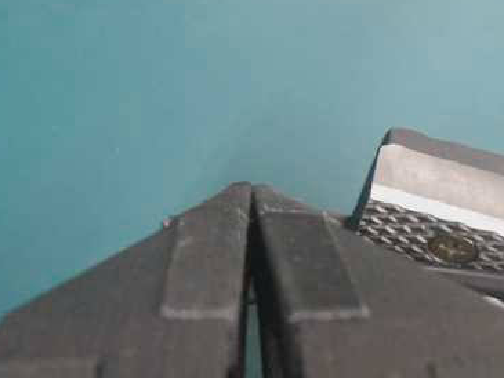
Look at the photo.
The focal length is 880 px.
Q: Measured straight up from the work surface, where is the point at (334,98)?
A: Its height is 0 mm.
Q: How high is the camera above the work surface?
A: It's 203 mm up.
